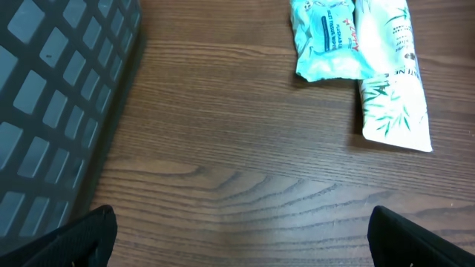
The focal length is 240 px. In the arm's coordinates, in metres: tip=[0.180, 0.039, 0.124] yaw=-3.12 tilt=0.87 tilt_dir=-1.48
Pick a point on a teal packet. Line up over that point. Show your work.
Teal packet: pixel (327, 47)
Where the gripper would land: (249, 230)
Error right in the picture ≈ 0.086 m
Error up in the picture ≈ 0.179 m
Picture right, in the arm's axes = (cos(yaw), sin(yaw)) = (cos(-3.12), sin(-3.12)) = (-1.000, -0.022)
Picture up, in the arm's axes = (-sin(yaw), cos(yaw)) = (0.022, -1.000)
Move = error right · picture right + error up · picture up = 0.086 · (-1.000, -0.022) + 0.179 · (0.022, -1.000) = (-0.082, -0.181) m
Target = tip + move = (0.180, 0.039) + (-0.082, -0.181) = (0.098, -0.142) m
Distance to move = √((-0.082)² + (-0.181)²) = 0.199 m
Lined up already (within 0.02 m)? 0.199 ≥ 0.02, so no
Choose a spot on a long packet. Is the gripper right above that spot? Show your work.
Long packet: pixel (391, 92)
Where the gripper would land: (249, 230)
Error right in the picture ≈ 0.135 m
Error up in the picture ≈ 0.118 m
Picture right, in the arm's axes = (cos(yaw), sin(yaw)) = (cos(-3.12), sin(-3.12)) = (-1.000, -0.022)
Picture up, in the arm's axes = (-sin(yaw), cos(yaw)) = (0.022, -1.000)
Move = error right · picture right + error up · picture up = 0.135 · (-1.000, -0.022) + 0.118 · (0.022, -1.000) = (-0.132, -0.121) m
Target = tip + move = (0.180, 0.039) + (-0.132, -0.121) = (0.048, -0.082) m
Distance to move = √((-0.132)² + (-0.121)²) = 0.179 m
Lined up (within 0.02 m)? 0.179 ≥ 0.02, so no
